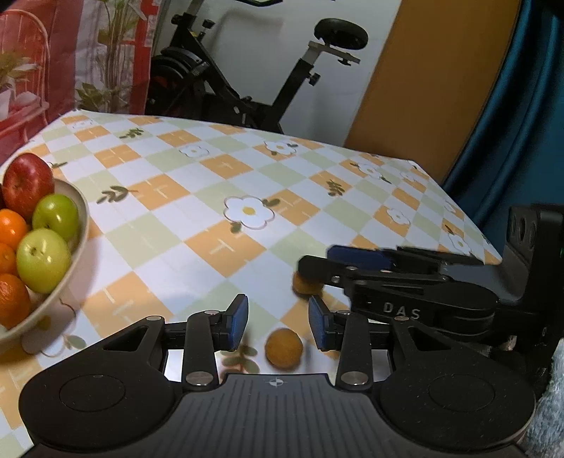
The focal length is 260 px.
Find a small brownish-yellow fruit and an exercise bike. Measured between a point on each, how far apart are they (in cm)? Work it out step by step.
Small brownish-yellow fruit: pixel (284, 347), depth ≈ 15.5 cm
Exercise bike: pixel (181, 72), depth ≈ 90.3 cm
Offset in the image plane ≈ 87.6 cm
Depth offset = 90.3 - 15.5 = 74.8 cm
Total distance = sqrt(offset in the image plane^2 + depth offset^2) = sqrt(87.6^2 + 74.8^2) = 115.2 cm
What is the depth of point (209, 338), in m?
0.082
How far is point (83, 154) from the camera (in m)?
0.276
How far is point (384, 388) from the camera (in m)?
0.053
